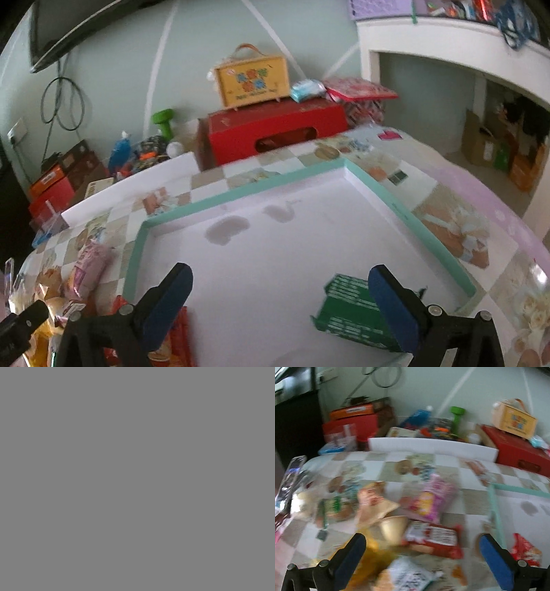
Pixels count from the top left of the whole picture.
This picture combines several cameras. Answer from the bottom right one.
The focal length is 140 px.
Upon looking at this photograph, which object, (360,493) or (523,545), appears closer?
(523,545)

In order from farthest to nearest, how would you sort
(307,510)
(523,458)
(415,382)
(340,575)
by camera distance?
(415,382) → (523,458) → (307,510) → (340,575)

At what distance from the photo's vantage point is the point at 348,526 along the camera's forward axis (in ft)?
0.677

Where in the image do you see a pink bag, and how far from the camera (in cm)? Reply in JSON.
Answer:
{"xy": [433, 501], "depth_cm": 20.7}

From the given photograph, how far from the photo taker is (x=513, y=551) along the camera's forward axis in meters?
0.124

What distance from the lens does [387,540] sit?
0.567 feet

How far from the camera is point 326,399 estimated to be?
24.01 inches

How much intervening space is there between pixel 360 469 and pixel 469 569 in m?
0.316

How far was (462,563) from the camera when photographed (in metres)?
0.154

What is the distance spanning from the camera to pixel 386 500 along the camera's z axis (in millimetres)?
187

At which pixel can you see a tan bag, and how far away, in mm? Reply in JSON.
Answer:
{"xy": [376, 503], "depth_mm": 184}

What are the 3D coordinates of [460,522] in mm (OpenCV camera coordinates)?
(81, 73, 211)

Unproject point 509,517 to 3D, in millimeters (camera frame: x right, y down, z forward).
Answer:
(190, 69, 207)

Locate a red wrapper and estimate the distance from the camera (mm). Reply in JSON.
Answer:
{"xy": [433, 539], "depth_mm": 156}

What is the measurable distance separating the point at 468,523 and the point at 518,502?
0.486 feet

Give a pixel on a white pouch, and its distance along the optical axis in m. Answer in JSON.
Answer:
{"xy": [407, 584], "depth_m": 0.109}

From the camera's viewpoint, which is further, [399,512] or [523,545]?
[399,512]

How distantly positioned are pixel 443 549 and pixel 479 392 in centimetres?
67.6

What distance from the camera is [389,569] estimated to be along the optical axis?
129 millimetres

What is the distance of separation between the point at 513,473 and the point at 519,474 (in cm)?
2.8

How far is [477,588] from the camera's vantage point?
4.78 inches
